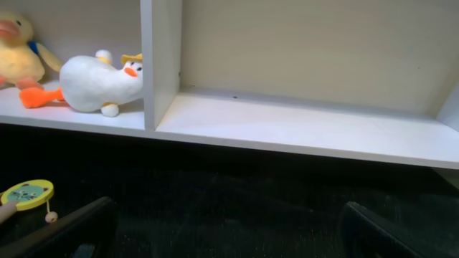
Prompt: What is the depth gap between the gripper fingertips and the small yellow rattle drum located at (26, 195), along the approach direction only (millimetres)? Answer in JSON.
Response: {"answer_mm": 133}

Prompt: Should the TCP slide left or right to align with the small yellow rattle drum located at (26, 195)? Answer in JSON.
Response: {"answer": "left"}

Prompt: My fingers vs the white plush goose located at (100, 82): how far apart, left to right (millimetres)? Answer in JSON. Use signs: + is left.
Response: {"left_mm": 169}

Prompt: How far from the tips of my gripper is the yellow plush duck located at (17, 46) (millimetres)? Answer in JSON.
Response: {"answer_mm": 445}

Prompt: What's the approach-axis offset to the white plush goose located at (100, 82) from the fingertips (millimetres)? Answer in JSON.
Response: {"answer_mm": 220}

